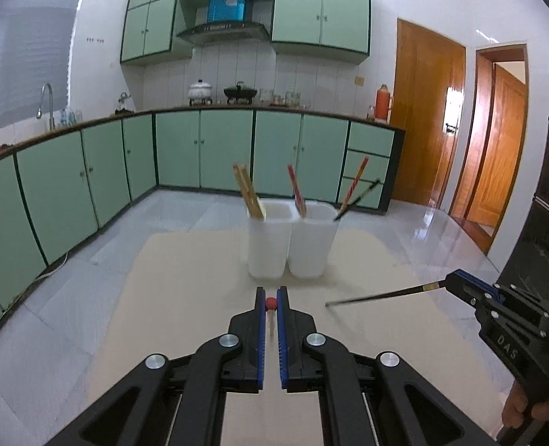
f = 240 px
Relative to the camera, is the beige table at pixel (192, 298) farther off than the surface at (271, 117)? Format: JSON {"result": false}
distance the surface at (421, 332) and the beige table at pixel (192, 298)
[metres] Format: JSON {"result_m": 0.39}
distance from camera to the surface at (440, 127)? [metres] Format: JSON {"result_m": 1.91}
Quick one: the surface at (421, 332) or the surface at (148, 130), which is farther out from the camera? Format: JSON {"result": "surface at (148, 130)"}
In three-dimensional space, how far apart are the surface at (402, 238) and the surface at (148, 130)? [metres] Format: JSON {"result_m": 2.27}
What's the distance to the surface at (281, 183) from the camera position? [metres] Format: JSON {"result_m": 1.94}
